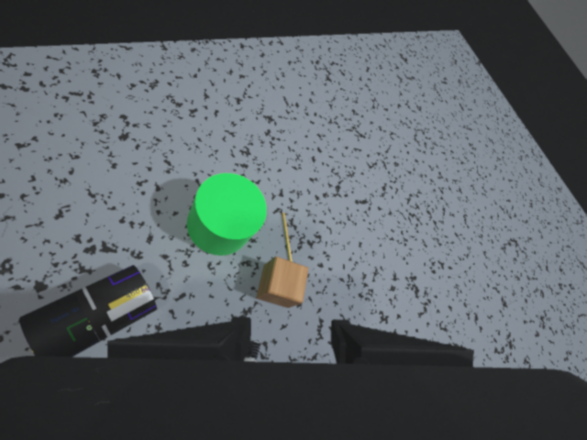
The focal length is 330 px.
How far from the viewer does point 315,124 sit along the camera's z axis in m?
0.356

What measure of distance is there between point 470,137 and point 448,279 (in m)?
0.246

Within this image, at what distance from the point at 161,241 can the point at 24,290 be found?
83 mm

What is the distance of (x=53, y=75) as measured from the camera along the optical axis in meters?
0.254

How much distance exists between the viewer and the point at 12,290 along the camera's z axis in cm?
19.5

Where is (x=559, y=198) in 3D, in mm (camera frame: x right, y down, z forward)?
(431, -35, 530)

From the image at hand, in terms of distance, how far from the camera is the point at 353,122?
0.384 metres

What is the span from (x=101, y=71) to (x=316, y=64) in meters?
0.233

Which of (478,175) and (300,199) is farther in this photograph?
(478,175)

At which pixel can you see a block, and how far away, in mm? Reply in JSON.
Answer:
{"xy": [282, 282], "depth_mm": 240}

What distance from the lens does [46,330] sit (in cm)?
16.9

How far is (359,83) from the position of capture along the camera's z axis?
0.417 m

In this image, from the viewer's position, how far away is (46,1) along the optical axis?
1.119 meters

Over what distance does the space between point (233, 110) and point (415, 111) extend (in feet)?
0.861

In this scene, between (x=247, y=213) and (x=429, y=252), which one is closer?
(x=247, y=213)

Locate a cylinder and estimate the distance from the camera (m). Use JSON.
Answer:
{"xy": [226, 214], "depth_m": 0.227}

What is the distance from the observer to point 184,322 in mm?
229

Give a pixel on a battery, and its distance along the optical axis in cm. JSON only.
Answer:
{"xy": [88, 314], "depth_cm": 17.9}

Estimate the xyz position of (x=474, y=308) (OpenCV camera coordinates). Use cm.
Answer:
(19.6, 9.6, 35.4)

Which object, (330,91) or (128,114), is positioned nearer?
(128,114)
